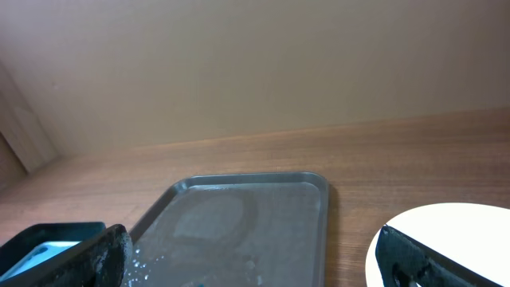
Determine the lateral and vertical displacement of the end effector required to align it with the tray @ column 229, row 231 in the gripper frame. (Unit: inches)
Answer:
left by 1.4 in, down by 7.8 in
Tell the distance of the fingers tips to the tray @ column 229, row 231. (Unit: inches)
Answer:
about 11.5 in
